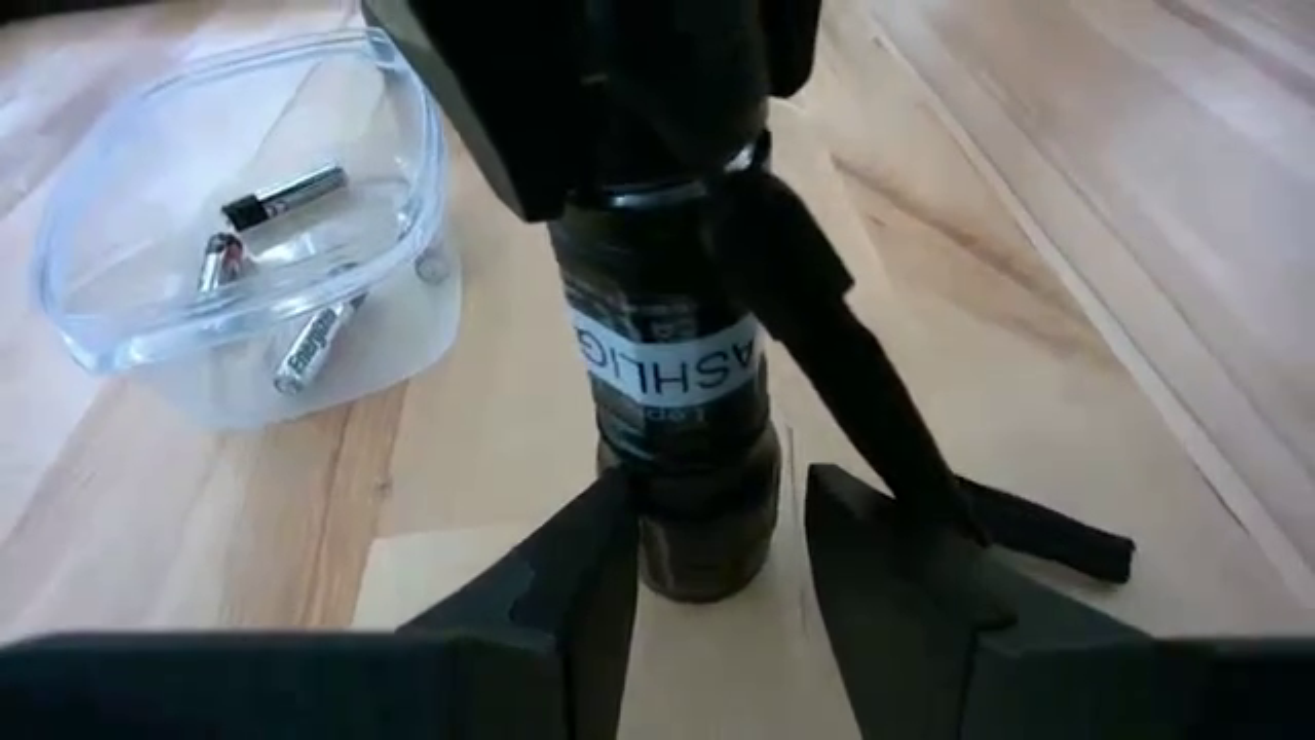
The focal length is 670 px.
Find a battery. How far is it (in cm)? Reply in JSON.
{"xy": [272, 202], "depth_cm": 23.1}
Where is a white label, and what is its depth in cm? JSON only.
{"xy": [672, 373], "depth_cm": 8.5}
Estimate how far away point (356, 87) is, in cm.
30.0
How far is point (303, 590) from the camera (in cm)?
14.1
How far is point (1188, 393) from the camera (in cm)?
15.4
